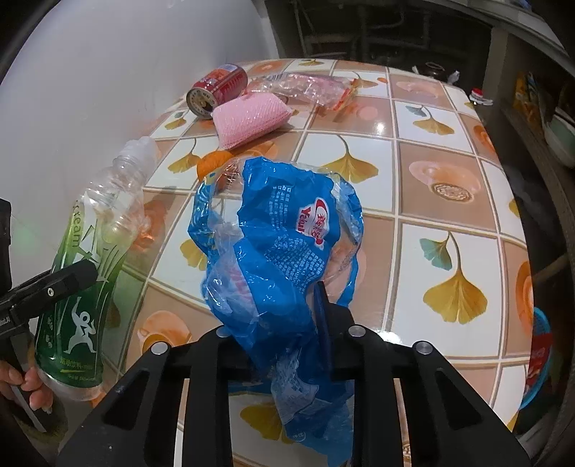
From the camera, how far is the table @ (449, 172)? ~16.3 cm.
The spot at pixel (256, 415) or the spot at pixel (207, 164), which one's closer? The spot at pixel (256, 415).
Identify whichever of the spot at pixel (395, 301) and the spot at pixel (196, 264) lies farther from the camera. The spot at pixel (196, 264).
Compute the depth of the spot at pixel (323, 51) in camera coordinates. ~101.9 cm.
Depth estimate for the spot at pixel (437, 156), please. ~17.4 cm.
